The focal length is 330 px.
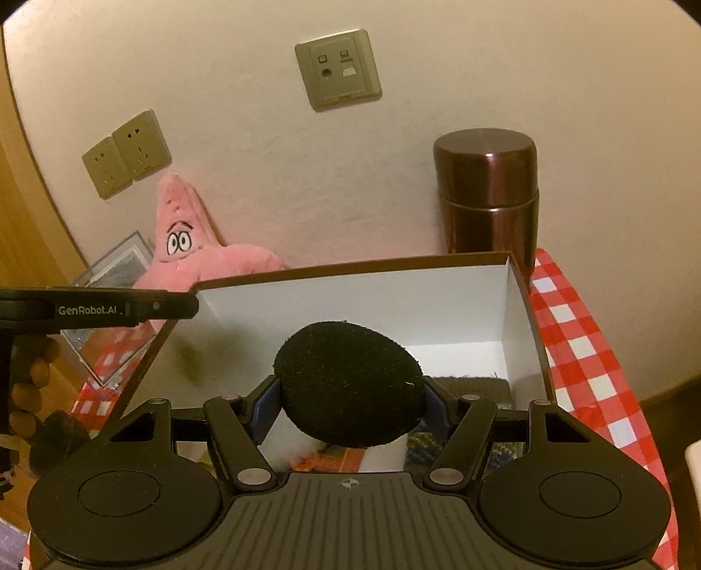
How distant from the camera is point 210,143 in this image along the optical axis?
372 mm

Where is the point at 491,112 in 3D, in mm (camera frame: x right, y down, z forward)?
(175, -235, 328)

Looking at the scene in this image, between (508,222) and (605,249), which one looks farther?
(605,249)

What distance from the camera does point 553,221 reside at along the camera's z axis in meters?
0.413

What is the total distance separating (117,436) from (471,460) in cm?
9.2

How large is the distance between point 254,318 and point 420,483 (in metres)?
0.337

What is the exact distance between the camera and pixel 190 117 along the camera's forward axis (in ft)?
1.136

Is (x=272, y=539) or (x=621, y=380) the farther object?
(x=621, y=380)

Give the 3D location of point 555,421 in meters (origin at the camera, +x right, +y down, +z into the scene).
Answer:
(0.061, 0.035, 0.079)

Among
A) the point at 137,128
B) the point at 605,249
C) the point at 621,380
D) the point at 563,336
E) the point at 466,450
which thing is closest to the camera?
the point at 466,450

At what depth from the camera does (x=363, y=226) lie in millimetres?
447

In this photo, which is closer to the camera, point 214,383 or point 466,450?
point 466,450

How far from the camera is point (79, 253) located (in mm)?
483

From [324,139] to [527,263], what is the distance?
0.928 feet

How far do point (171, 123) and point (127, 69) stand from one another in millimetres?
123

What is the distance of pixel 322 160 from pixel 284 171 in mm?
53

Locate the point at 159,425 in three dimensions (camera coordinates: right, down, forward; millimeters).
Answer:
(-52, 34, 75)

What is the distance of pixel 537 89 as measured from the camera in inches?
11.67

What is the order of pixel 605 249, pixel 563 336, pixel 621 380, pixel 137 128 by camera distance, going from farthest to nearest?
pixel 605 249 → pixel 137 128 → pixel 563 336 → pixel 621 380

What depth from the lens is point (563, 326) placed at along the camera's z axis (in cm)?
31.9

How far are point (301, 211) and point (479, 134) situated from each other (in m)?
0.253

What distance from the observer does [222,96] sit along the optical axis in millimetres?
330

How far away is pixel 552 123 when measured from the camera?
0.323 metres
